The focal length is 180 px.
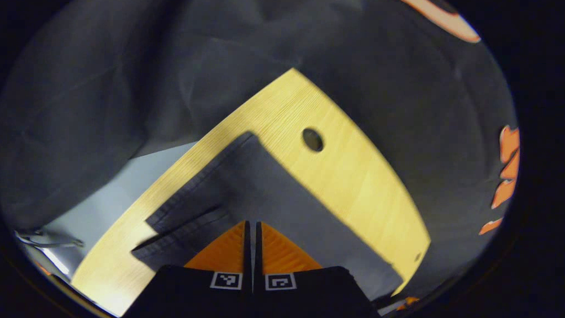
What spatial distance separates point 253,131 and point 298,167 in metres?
0.106

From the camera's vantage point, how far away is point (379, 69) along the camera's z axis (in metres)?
0.288

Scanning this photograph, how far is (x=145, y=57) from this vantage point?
299mm

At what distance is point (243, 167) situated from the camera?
259 millimetres

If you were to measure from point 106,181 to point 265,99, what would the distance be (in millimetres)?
937

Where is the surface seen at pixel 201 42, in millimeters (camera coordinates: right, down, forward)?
(-219, -386, 364)

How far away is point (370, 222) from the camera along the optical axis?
14.62 inches

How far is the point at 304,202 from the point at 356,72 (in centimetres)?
32.9

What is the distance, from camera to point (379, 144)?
45.1 centimetres

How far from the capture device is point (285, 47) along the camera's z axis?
357 mm

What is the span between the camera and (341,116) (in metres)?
0.425

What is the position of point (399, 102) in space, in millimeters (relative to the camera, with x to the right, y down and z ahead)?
(272, -137, 317)

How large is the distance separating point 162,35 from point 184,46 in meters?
0.091

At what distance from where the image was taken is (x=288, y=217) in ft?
0.896

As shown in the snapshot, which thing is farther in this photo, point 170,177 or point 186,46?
point 186,46

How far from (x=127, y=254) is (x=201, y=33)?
1.944 feet

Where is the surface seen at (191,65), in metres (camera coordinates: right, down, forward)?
(-0.276, -0.339, 0.431)

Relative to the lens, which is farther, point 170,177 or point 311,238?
point 311,238

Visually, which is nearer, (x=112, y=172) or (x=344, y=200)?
(x=344, y=200)

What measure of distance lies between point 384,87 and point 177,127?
0.825 meters

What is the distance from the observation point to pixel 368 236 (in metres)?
0.358

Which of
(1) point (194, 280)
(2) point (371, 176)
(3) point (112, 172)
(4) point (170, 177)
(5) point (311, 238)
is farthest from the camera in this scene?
(3) point (112, 172)

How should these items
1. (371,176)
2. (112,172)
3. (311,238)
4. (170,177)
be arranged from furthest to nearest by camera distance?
(112,172), (371,176), (311,238), (170,177)
